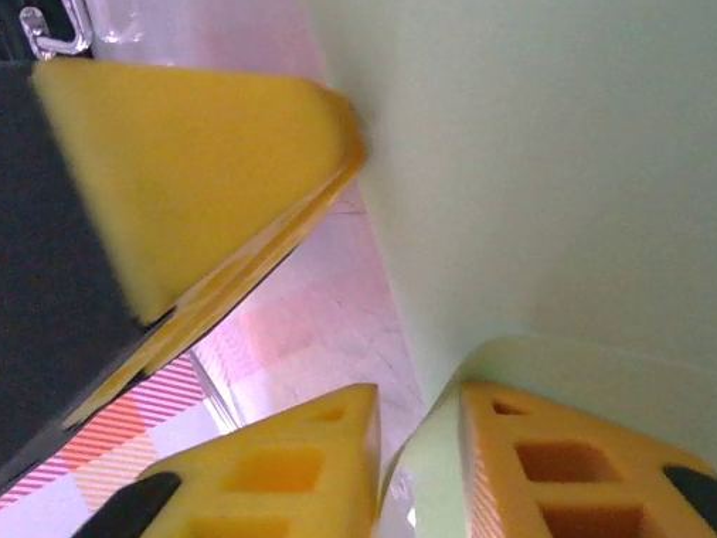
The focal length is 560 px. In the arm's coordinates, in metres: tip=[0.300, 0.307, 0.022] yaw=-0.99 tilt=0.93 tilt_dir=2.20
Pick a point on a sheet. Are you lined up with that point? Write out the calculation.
Sheet: pixel (601, 74)
Where the gripper would land, going straight down: (466, 383)
Gap right in the image ≈ 0.017 m
Gap up in the image ≈ 0.059 m
Image right, in the arm's axes = (cos(yaw), sin(yaw)) = (cos(-0.99), sin(-0.99)) = (0.549, -0.836)
Image up, in the arm's axes = (-sin(yaw), cos(yaw)) = (0.836, 0.549)
Move = gap right × image right + gap up × image up = 0.017 × (0.549, -0.836) + 0.059 × (0.836, 0.549) = (0.059, 0.018) m
Target = tip + move = (0.300, 0.307) + (0.059, 0.018) = (0.359, 0.325) m
Length of the move = √(0.059² + 0.018²) = 0.062 m
Lined up (within 0.02 m)? 0.062 ≥ 0.02, so no
